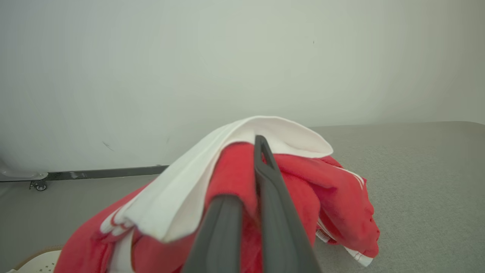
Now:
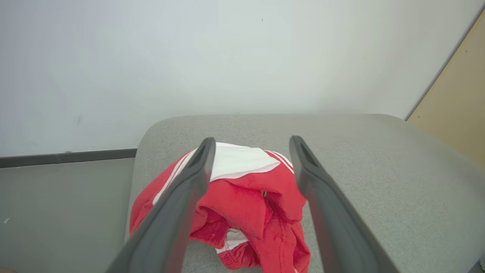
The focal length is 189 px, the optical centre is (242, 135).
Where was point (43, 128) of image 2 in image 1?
[141, 148]
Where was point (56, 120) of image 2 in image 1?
[151, 142]
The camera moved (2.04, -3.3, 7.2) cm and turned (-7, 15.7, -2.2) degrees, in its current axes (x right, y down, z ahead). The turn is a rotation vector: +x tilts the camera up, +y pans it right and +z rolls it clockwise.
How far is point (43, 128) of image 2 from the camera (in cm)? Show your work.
Same point in image 1: (141, 148)
Lens distortion: too large to triangulate
Estimated depth ≈ 61.9 cm
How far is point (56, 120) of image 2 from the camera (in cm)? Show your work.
Same point in image 1: (151, 142)
Lens distortion: too large to triangulate
Estimated depth ≈ 61.7 cm
